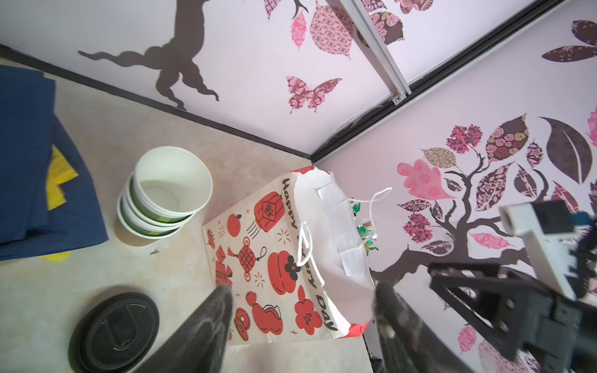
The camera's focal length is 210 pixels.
- In this camera frame, is the black lid above or below where the gripper is pointing, i.e. should it move up or down? Return JSON.
- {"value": "down"}
- What's the straight-line gap from fingertip to the gift bag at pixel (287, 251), in inches? Return JSON.
- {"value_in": 8.3}
- Does the end effector need a leftward or rightward shift to align with the black lid? Return JSON.
- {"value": "left"}
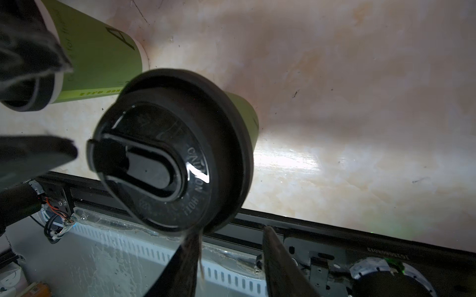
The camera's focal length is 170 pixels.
- In this camera frame, is the black sip lid above or below where the gripper is pointing, i.e. should it move up or down? Return JSON.
- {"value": "up"}
- Does the end effector need a leftward or rightward shift to align with the black sip lid? Return JSON.
- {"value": "left"}
